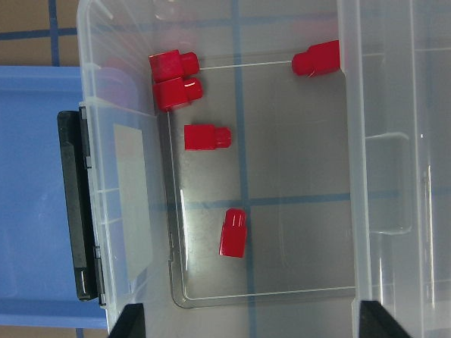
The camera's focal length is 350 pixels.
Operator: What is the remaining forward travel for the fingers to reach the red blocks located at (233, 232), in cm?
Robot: 27.5 cm
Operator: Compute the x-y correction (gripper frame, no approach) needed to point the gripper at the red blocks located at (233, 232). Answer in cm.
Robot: 0.2 cm to the left, 3.5 cm down
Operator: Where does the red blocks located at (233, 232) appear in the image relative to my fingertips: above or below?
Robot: above
